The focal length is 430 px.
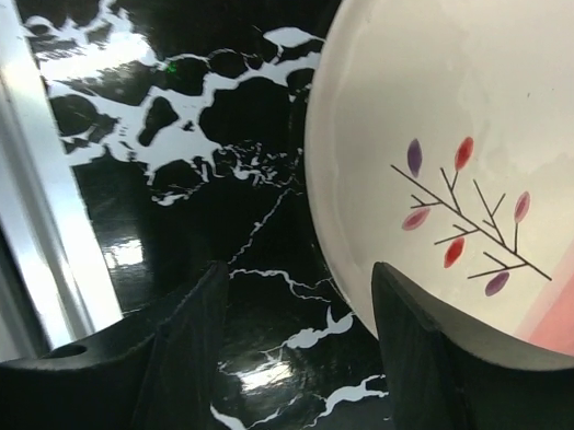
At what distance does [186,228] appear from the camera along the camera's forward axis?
0.158 metres

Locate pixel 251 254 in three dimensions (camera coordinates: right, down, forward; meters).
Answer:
(-0.013, 0.015, 0.164)

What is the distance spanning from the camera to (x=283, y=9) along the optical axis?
0.150 meters

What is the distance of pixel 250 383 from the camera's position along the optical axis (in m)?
0.174

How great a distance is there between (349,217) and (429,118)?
48 mm

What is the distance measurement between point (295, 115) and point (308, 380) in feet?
0.354

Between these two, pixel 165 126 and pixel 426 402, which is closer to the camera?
pixel 426 402

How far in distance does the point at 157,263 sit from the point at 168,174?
33mm

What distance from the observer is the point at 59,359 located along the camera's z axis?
0.068 m

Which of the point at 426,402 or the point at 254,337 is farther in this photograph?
the point at 254,337

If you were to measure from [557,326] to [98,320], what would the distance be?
0.193m

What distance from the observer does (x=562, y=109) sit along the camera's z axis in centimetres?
16.9

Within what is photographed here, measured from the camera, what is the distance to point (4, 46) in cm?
13.7

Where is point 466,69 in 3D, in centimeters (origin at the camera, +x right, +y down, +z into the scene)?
(6.7, -5.5, 15.8)

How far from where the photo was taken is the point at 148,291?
160 mm

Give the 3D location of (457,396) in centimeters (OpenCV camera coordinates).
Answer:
(2.7, 2.9, 6.6)

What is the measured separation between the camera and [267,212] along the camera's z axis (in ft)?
0.532

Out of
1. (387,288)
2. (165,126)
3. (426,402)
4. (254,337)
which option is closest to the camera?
(426,402)

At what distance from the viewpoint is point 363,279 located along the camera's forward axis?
6.48 inches

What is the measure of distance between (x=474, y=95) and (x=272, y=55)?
0.257ft

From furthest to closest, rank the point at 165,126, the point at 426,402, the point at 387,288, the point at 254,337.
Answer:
the point at 254,337 > the point at 165,126 > the point at 387,288 > the point at 426,402
